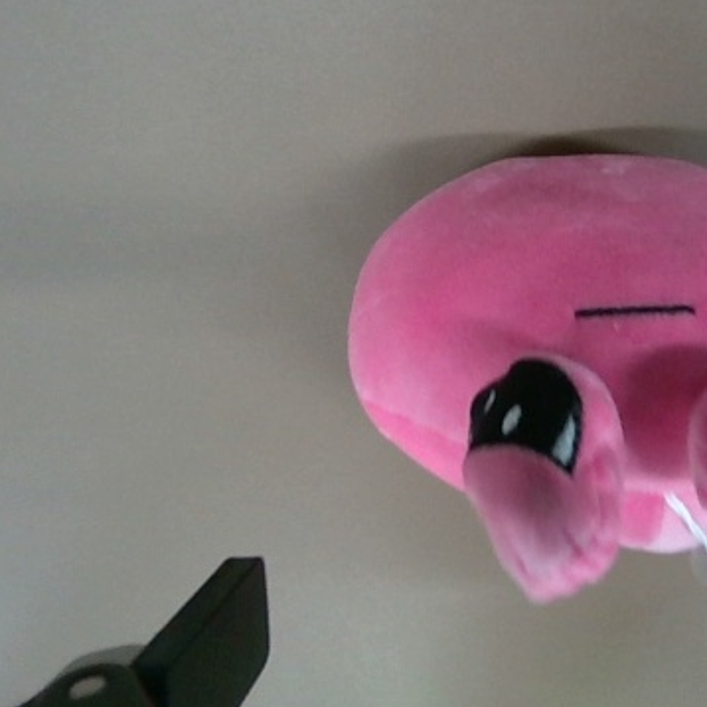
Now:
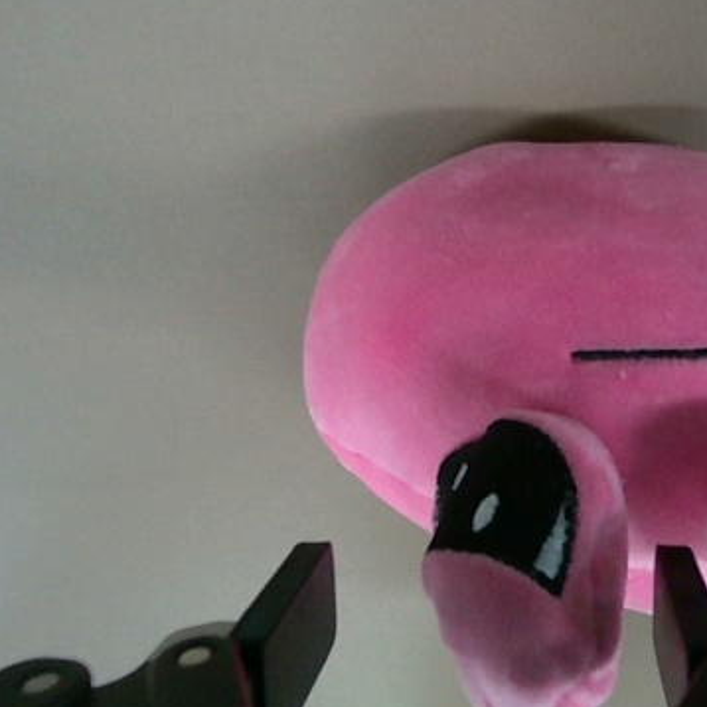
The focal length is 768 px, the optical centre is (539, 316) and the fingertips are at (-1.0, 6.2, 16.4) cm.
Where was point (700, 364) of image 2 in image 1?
[677, 317]
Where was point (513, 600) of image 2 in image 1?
[536, 473]
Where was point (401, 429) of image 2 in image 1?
[437, 384]
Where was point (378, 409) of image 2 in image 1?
[416, 371]
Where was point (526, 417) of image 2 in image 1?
[540, 356]
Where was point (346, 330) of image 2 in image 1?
[388, 310]
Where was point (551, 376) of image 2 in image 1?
[559, 330]
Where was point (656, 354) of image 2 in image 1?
[642, 310]
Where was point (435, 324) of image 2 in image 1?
[464, 297]
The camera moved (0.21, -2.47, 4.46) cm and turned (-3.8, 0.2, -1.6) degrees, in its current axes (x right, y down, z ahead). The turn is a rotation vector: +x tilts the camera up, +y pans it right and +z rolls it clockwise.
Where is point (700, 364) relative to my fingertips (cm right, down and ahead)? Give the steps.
In image 1: (677, 317)
Lens distortion: small
Corrected for the turn = (677, 317) rotated by (3.8, -0.2, 1.6) degrees = (675, 270)
Shift in y = 270 - 364 = -94 px
Pixels from centre = 270 - 316 = -46 px
Depth = (focal length * move down - pixels from centre * move ahead) / shift = (768 * (-2.47) - (-46) * 4.46) / (-94) = (-1896.96 - (-205.16)) / (-94) = -1691.8 / (-94) = 18.0 cm
Right of the camera = (x - centre x) * depth / focal length = (700 - 539) * 18.0 / 768 = 3.8 cm
Down from the camera = (y - centre y) * depth / focal length = (364 - 316) * 18.0 / 768 = 1.1 cm
From the fingertips = (right, down, depth) - fingertips = (3.8, 1.1, 18.0) - (-1.0, 6.2, 16.4) = (4.8, -5.1, 1.6) cm
Between the fingers? no
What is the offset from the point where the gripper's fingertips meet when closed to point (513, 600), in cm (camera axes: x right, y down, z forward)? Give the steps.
In image 1: (536, 473)
Lens distortion: small
Corrected for the turn = (536, 473) rotated by (3.8, -0.2, 1.6) degrees = (530, 420)
Shift in y = 420 - 600 = -180 px
Pixels from centre = 420 - 316 = 104 px
Depth = (focal length * move down - pixels from centre * move ahead) / shift = (768 * (-2.47) - 104 * 4.46) / (-180) = (-1896.96 - 463.84) / (-180) = -2360.8 / (-180) = 13.1 cm
Right of the camera = (x - centre x) * depth / focal length = (513 - 539) * 13.1 / 768 = -0.4 cm
Down from the camera = (y - centre y) * depth / focal length = (600 - 316) * 13.1 / 768 = 4.8 cm
From the fingertips = (right, down, depth) - fingertips = (-0.4, 4.8, 13.1) - (-1.0, 6.2, 16.4) = (0.6, -1.4, -3.3) cm
Between the fingers? maybe
